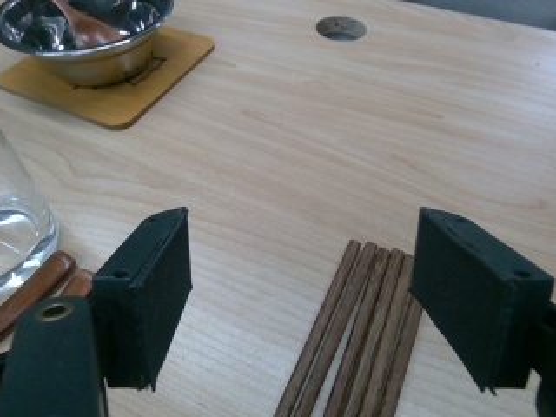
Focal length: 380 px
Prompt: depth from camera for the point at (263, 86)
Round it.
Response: The point at (263, 86) sits about 31cm away.

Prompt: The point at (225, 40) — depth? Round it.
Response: 36cm.

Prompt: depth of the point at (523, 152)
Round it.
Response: Its depth is about 27cm.

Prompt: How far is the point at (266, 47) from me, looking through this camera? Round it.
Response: Around 35cm.

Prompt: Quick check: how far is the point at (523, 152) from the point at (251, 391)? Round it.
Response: Somewhere around 24cm.

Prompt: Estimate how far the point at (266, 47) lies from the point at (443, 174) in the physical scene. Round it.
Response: Close to 20cm.

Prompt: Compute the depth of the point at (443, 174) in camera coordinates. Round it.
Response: 26cm, roughly.

